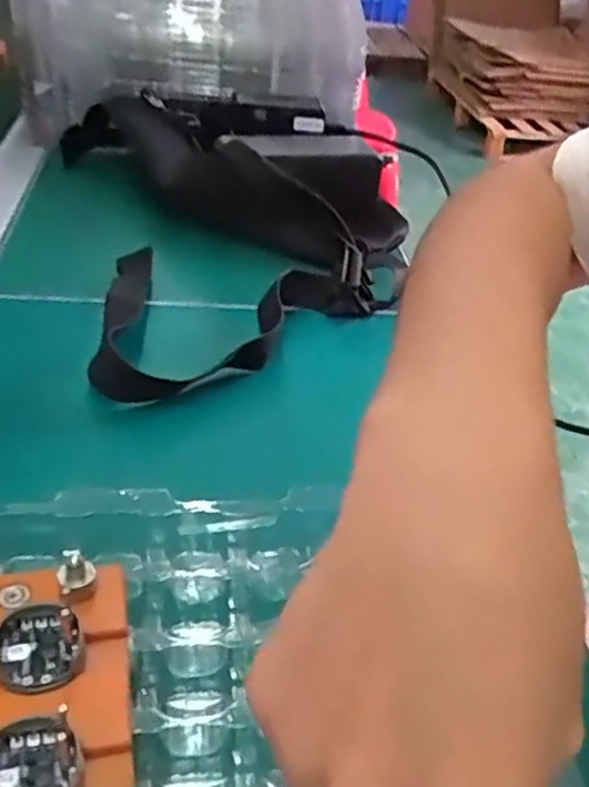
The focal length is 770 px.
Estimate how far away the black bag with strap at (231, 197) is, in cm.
56.6
